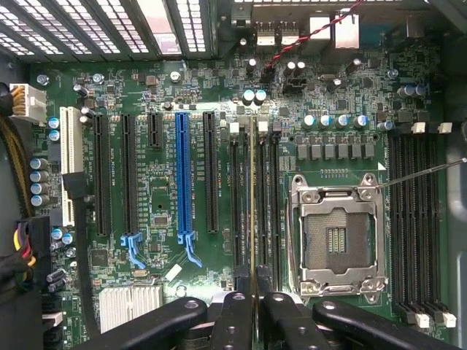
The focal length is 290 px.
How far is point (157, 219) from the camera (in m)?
0.221
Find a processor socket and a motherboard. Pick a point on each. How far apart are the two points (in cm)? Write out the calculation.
Processor socket: pixel (341, 236), depth ~ 22.4 cm
Motherboard: pixel (228, 165), depth ~ 22.3 cm
Difference across the image ~ 10.4 cm
Depth difference = 22.4 - 22.3 = 0.1 cm
Total distance = sqrt(difference across the image**2 + depth difference**2) = sqrt(10.4**2 + 0.1**2) = 10.4 cm
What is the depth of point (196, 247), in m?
0.222
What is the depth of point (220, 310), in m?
0.103
